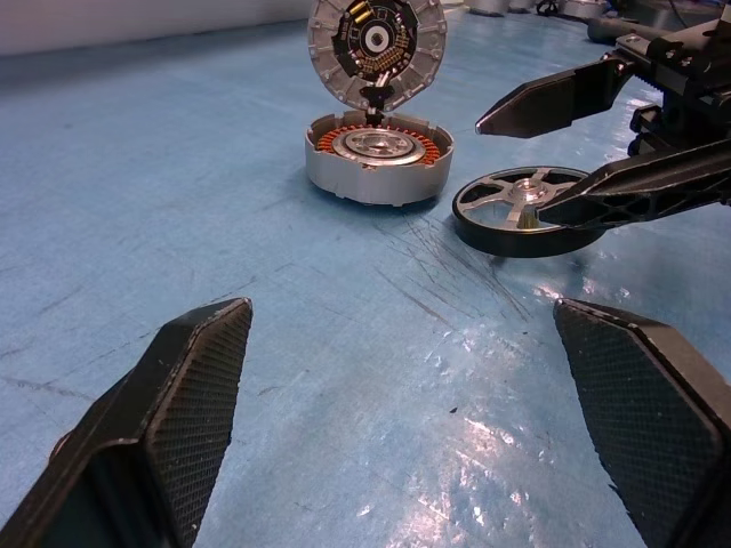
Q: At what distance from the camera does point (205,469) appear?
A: Roughly 7.7 cm.
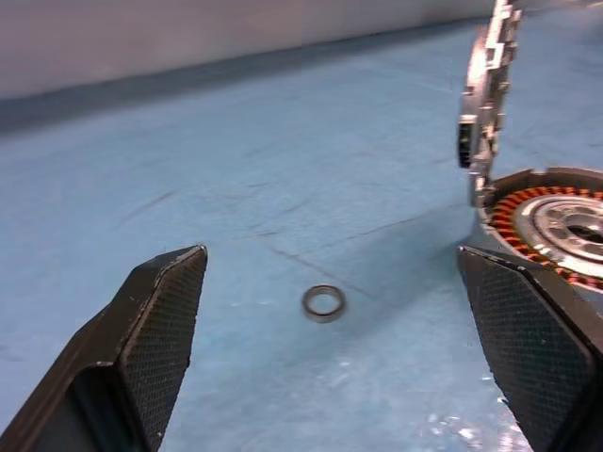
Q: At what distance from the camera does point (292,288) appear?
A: Roughly 19.1 cm.
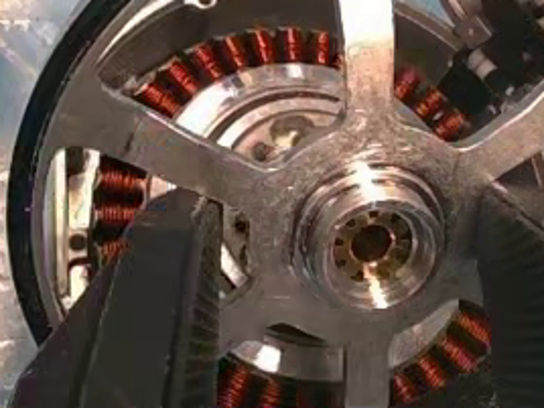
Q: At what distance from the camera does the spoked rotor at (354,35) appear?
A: Roughly 8.7 cm.
